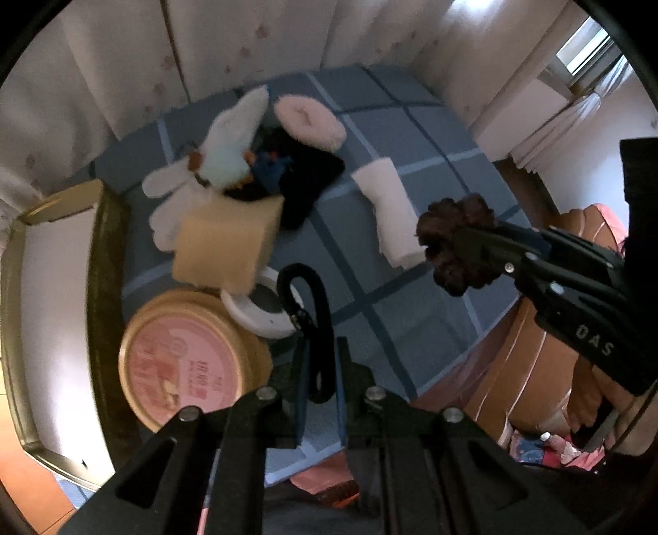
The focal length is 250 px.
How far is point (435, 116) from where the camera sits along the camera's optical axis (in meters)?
0.29

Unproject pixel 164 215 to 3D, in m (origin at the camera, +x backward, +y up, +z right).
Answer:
(-0.181, 0.057, -0.137)

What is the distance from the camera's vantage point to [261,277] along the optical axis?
18.9cm

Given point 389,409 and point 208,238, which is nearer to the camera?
point 389,409

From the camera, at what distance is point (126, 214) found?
0.609 feet

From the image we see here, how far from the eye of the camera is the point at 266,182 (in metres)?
0.19

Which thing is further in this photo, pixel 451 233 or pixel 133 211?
pixel 133 211

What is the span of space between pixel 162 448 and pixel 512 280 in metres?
0.36

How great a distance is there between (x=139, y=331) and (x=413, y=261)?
0.745ft

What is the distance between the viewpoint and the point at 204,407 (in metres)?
0.13

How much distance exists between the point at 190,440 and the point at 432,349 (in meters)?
0.22

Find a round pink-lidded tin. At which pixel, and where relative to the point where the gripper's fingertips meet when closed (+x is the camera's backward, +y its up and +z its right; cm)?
(185,358), offset (-0.3, -1.3, -8.5)

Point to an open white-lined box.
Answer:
(53, 288)

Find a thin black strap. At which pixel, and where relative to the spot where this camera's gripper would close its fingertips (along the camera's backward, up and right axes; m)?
(308, 321), offset (0.012, 0.016, -0.007)

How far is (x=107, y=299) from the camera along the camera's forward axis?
0.496 feet

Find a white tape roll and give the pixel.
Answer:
(263, 309)

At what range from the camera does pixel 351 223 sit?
0.751 feet

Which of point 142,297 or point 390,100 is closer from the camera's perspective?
point 142,297

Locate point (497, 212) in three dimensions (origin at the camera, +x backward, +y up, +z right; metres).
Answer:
(-0.275, 0.096, 0.239)

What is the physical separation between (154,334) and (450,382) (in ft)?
3.57

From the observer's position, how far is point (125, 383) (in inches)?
4.67
